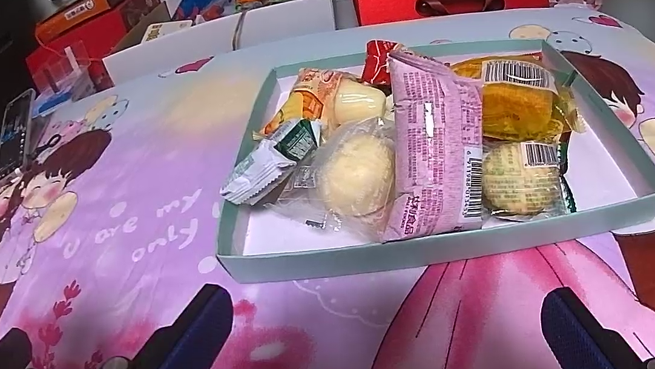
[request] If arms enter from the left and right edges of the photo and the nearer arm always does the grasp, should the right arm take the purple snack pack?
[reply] yes
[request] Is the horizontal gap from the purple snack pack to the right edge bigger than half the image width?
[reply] no
